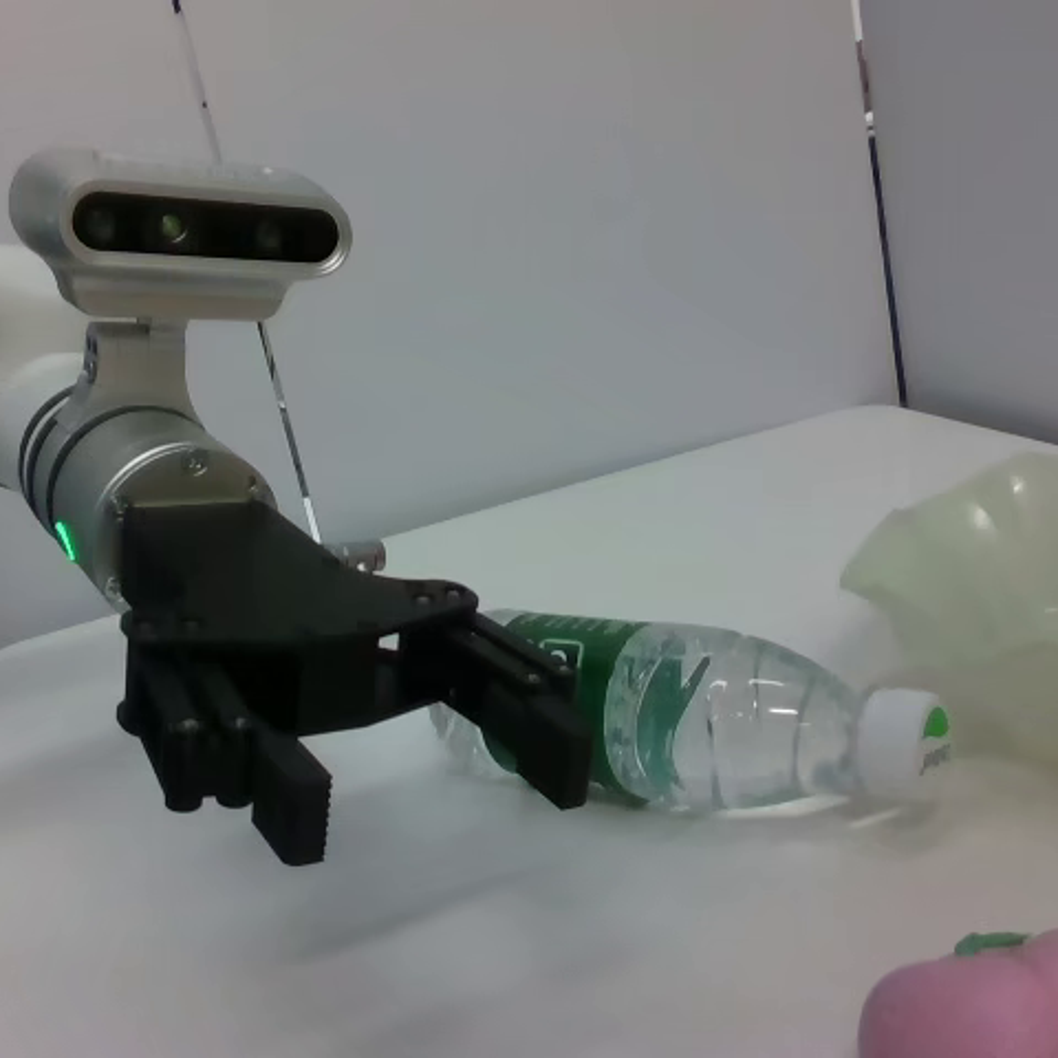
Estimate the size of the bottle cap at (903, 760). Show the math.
True span ≈ 3.2 cm
Edges: (903, 691), (903, 799)
Span in pixels = 799 - 691 = 108 px
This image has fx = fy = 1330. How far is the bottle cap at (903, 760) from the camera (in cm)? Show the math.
Distance = focal length * true span / span in pixels = 1330 * 3.2 / 108 = 39.4 cm
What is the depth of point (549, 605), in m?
0.669
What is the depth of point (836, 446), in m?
0.822
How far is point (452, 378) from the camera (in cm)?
85.1
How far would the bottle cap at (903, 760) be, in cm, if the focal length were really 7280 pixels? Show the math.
Distance = focal length * true span / span in pixels = 7280 * 3.2 / 108 = 215.7 cm
